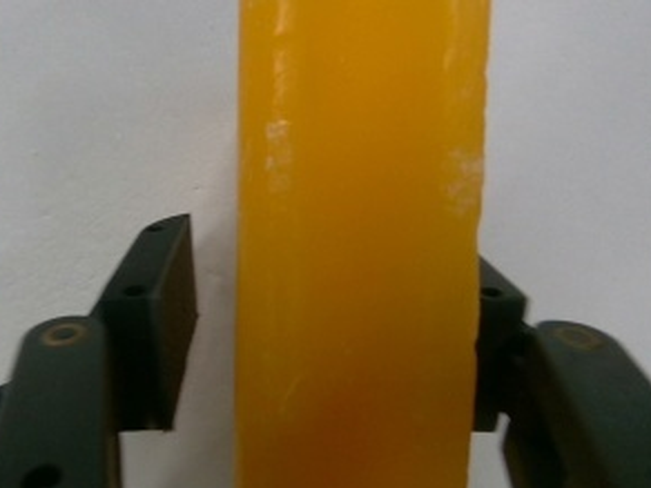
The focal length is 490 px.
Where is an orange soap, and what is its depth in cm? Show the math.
Position in the image: (364, 67)
Opposite edges: (240, 266), (476, 268)
Span in the image = sqrt((476 - 240)**2 + (268 - 266)**2) = 236 px
Physical span ~ 3.5 cm
Depth = focal length * physical span / span in the image = 490 * 3.5 / 236 = 7.3 cm
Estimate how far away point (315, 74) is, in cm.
6.7
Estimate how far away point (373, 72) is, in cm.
6.8
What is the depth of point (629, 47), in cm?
12.3
